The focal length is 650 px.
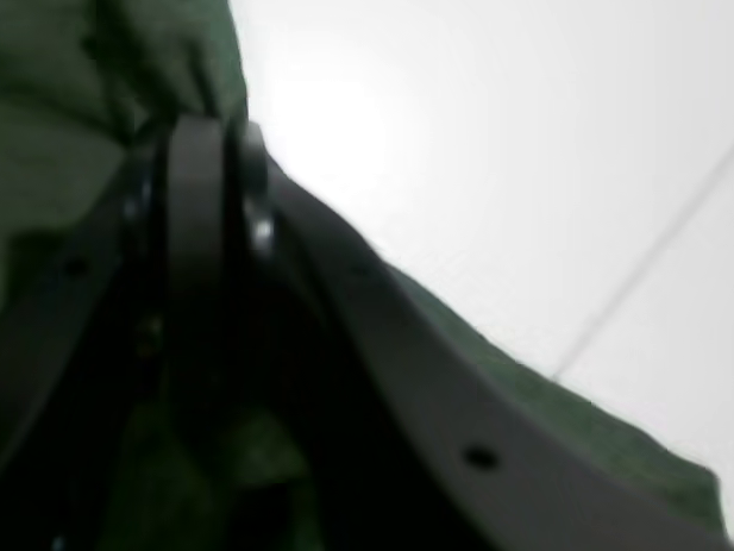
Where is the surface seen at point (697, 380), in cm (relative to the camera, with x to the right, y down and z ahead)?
(8.1, 2.6, 19.3)

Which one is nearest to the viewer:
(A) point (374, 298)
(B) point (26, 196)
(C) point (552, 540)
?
(C) point (552, 540)

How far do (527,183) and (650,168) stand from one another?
0.104 feet

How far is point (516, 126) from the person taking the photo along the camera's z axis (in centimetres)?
17.4

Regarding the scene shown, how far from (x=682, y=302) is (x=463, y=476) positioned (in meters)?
0.148

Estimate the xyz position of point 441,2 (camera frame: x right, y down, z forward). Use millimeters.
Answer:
(18, -68, 167)

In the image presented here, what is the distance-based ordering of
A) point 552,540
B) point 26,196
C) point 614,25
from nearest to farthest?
1. point 552,540
2. point 26,196
3. point 614,25

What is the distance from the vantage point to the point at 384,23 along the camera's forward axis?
164 millimetres

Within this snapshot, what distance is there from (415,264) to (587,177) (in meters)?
0.049

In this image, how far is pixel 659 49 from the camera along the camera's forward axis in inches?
7.17

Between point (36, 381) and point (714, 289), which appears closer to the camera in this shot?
point (36, 381)

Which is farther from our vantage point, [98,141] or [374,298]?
[98,141]

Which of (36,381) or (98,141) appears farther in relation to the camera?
(98,141)

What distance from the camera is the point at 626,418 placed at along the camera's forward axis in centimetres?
18.9

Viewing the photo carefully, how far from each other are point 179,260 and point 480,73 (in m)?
0.108

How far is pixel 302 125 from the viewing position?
16.1 cm

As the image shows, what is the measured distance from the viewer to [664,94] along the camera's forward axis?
0.183 meters

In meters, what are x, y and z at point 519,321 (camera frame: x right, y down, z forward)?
(0.036, 0.011, 0.179)

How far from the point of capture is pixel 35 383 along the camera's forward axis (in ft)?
0.198

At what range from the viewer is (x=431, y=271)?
0.172 metres

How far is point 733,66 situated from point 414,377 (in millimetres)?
160

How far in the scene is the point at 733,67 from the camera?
18.8 centimetres

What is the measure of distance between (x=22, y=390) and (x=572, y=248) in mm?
148
